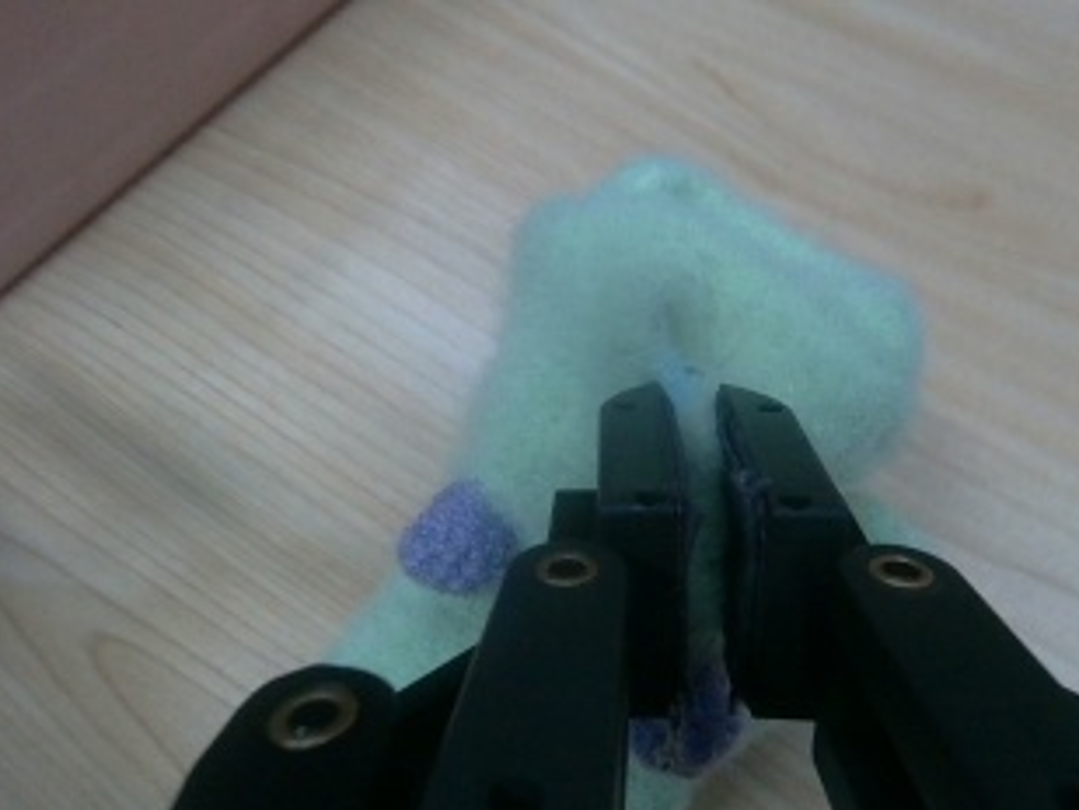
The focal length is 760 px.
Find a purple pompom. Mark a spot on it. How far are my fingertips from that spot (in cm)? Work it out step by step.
Where the fingertips would meet: at (673, 462), depth: about 11.2 cm
Purple pompom: at (459, 546), depth: about 9.1 cm
Ahead = object depth - fingertip depth = 9.1 - 11.2 = -2.1 cm
Right of the fingertips: about -2.7 cm
Down from the fingertips: about 0.9 cm
Straight-line distance = sqrt(ahead^2 + right^2 + down^2) = sqrt((-2.1)^2 + (-2.7)^2 + 0.9^2) = 3.5 cm
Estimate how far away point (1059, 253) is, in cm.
21.1
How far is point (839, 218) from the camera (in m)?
0.215
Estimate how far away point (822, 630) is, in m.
0.070
